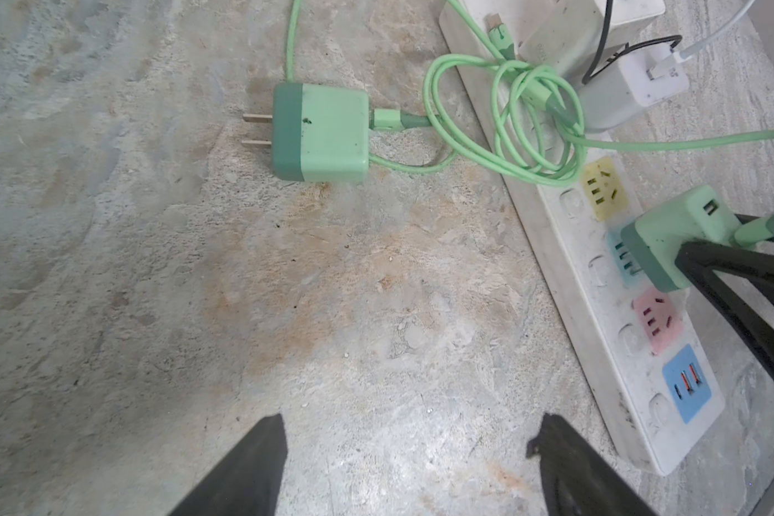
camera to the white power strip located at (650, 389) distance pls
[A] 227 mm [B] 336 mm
A
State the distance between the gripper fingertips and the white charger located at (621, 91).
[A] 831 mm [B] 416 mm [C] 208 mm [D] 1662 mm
C
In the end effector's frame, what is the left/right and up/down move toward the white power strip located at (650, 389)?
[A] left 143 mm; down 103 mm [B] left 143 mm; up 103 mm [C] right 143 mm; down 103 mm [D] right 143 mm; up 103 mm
C
